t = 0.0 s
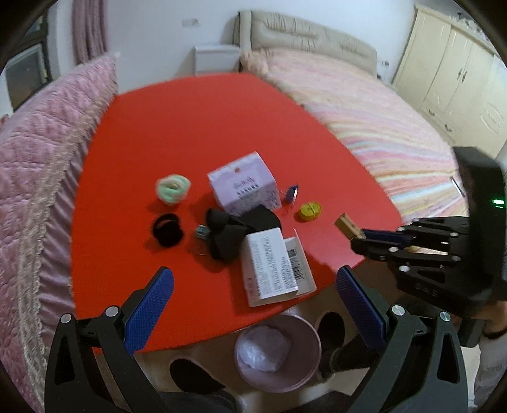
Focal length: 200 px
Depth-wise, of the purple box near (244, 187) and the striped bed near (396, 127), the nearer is the purple box.
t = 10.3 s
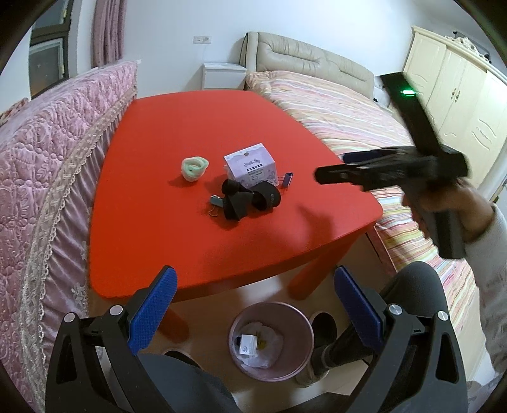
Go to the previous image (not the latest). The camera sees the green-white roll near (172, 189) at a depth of 22.0 cm.
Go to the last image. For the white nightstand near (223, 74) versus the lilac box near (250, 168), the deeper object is the white nightstand.
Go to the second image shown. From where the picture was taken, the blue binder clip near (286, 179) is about 32.0 cm away.
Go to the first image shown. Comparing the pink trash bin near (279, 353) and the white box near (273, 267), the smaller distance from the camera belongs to the white box.
